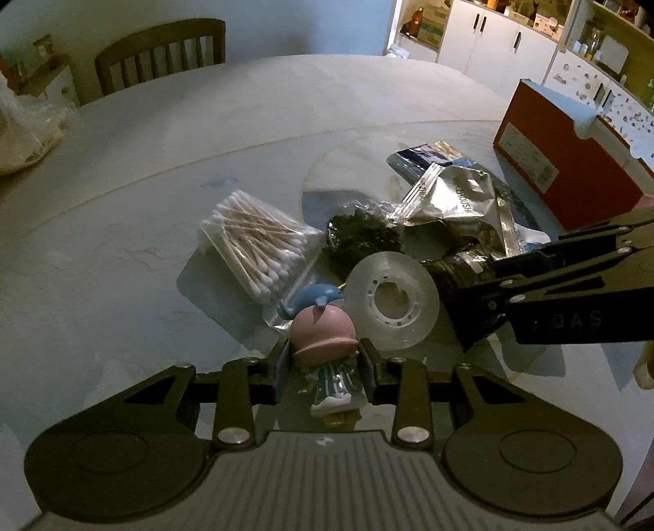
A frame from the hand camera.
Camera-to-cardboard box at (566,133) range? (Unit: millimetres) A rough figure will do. 236
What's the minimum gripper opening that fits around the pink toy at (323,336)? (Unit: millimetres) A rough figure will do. 32
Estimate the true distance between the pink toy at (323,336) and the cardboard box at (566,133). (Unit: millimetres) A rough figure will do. 344
